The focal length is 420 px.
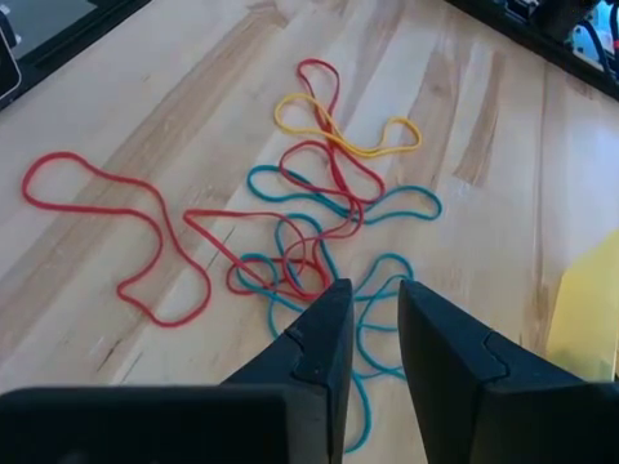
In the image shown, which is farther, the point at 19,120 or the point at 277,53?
the point at 277,53

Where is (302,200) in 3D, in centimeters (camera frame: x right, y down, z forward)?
(-0.4, -2.2, 29.1)

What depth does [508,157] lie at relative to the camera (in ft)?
1.26

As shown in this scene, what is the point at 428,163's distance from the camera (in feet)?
1.14

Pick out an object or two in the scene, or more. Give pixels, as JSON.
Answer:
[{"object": "loose bands", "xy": [320, 193]}]

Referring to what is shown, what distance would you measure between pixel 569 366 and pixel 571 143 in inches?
11.04

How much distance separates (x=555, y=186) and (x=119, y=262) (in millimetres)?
372

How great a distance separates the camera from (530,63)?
48.9 cm

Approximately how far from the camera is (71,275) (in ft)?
0.74

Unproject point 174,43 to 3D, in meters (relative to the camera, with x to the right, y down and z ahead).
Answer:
(-0.103, -0.146, 0.332)

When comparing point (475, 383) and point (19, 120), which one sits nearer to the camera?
point (475, 383)

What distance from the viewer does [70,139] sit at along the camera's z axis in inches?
10.44

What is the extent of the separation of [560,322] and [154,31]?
1.225ft

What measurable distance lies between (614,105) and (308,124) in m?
0.43

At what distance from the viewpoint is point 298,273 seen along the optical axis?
261 mm

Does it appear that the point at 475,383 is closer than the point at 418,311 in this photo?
Yes

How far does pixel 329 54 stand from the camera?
15.02 inches

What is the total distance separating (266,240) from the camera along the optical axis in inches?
10.53
